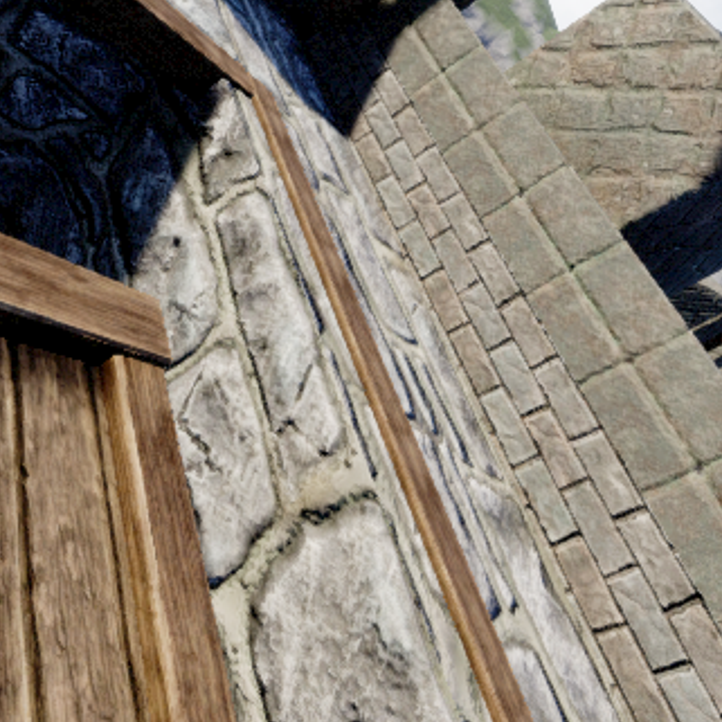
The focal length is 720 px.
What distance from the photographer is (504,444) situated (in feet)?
12.4

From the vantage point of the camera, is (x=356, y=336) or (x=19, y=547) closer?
(x=19, y=547)

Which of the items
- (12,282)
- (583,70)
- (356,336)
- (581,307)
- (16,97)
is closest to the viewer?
(12,282)

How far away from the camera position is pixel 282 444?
8.52 feet

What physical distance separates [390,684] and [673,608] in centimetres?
158

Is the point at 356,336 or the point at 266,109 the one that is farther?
the point at 266,109

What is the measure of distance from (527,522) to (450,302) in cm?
118

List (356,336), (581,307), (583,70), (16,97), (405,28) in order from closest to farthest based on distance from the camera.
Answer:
(356,336)
(16,97)
(581,307)
(583,70)
(405,28)

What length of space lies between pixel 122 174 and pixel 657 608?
3042mm

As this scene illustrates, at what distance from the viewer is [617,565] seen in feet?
11.3

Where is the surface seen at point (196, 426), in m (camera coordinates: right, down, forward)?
(-0.65, 0.24, 2.81)

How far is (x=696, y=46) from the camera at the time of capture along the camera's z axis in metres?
3.99

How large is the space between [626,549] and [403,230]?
1.98m

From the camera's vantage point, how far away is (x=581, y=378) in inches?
144

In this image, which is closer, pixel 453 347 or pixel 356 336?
pixel 356 336

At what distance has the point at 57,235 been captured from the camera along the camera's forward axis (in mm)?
3591

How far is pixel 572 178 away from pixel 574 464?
144 cm

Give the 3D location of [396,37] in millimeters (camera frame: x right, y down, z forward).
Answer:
(243, -2188, 4661)

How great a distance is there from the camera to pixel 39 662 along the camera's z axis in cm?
110

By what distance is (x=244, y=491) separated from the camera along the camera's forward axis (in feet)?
8.64

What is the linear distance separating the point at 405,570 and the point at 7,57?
2.77 metres

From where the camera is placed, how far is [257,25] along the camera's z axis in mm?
4282

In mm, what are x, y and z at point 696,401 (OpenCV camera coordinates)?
(1401, 135, 3414)
